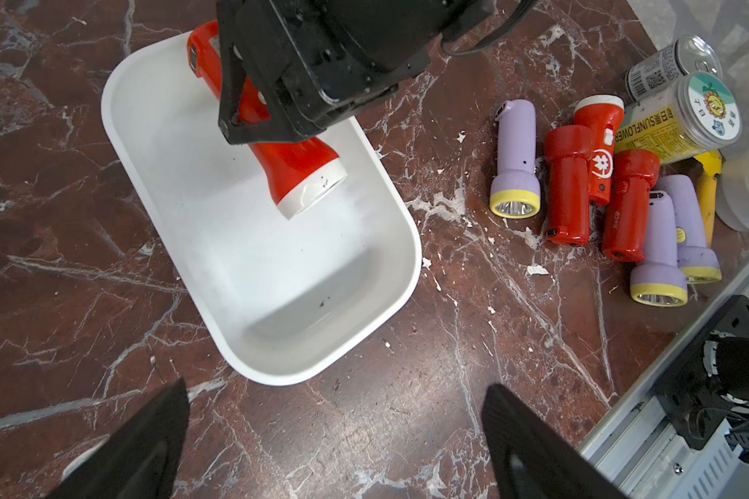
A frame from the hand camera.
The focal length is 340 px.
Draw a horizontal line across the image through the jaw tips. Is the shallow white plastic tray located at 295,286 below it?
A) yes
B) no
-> B
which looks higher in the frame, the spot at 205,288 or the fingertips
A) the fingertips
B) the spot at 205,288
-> B
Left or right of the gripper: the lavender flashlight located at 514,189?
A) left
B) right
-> B
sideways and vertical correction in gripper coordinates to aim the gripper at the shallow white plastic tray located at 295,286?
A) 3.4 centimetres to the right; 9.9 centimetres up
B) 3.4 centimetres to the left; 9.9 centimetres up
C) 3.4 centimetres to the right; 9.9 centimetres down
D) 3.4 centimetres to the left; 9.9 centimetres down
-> D
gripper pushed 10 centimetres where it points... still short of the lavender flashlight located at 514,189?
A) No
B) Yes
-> B
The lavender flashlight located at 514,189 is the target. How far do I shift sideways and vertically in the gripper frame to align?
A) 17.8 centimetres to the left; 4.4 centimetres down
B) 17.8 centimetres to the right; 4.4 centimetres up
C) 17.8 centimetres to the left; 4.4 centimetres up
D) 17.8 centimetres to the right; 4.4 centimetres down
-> D
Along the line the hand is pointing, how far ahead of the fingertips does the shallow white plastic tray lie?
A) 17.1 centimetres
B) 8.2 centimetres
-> A
